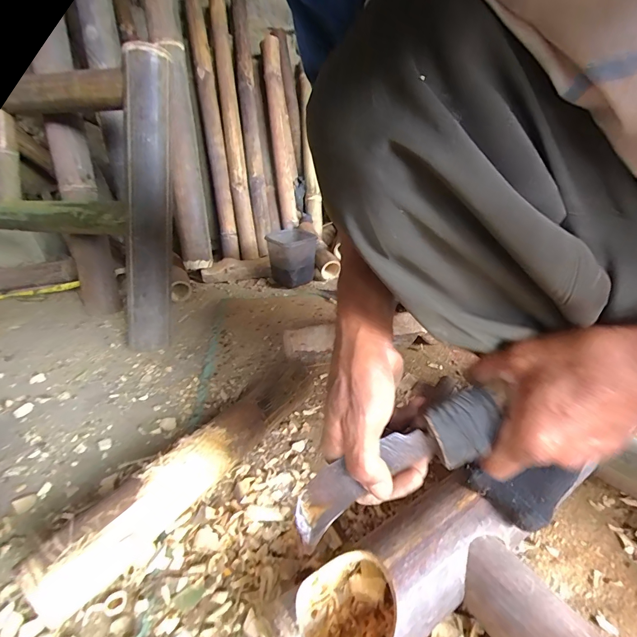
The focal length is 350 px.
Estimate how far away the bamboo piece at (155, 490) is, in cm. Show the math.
Opposite edges: (28, 603), (311, 376)
True size ≈ 42.8 cm
Size in pixels = √((311 − 28)² + (603 − 376)²) = 363 px
Depth = focal length × true size / size in pixels = 350 × 42.8 / 363 = 41.3 cm
